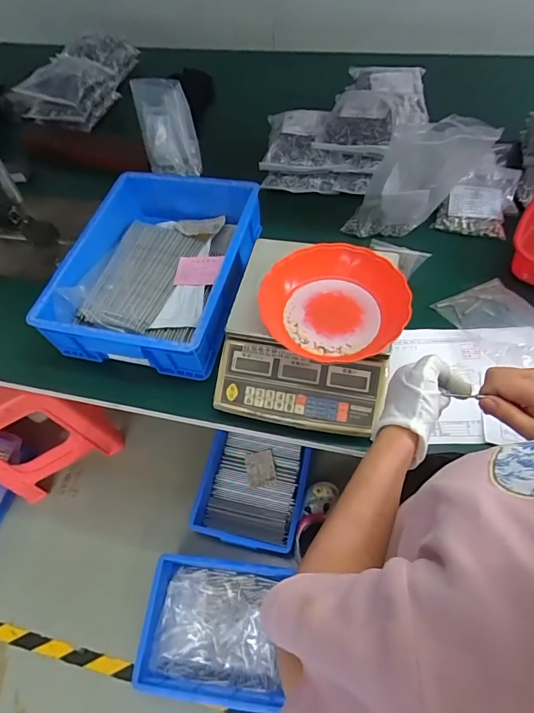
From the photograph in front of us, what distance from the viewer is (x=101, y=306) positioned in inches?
27.93

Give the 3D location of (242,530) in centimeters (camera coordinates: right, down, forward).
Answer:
(-6.9, 49.0, 117.4)

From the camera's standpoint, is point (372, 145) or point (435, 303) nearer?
point (435, 303)

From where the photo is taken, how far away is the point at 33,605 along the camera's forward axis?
1174 mm

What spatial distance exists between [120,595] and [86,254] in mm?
966

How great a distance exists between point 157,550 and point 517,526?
1250 mm

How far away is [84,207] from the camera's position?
0.983m

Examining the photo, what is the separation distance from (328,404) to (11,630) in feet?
3.878

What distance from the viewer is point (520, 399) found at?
1.273 feet

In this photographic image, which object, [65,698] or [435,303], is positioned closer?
[435,303]

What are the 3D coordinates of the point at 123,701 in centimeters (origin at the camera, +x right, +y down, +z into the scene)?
(-36.4, 87.4, 105.6)

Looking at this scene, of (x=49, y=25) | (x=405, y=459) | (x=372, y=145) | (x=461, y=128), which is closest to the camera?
(x=405, y=459)

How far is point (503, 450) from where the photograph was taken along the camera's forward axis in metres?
0.277

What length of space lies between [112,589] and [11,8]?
1622 mm

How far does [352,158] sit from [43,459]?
114.2 cm

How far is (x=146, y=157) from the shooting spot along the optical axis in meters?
0.976

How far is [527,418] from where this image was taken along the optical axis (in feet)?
1.266

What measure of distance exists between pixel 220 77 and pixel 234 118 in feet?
0.352

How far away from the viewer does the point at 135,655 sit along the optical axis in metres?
1.100

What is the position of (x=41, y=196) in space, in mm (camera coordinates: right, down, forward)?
(-527, -374, 974)

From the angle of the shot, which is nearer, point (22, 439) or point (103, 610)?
point (103, 610)

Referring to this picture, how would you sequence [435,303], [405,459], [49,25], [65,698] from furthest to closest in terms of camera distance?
[49,25]
[65,698]
[435,303]
[405,459]

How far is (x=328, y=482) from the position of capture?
3.988ft
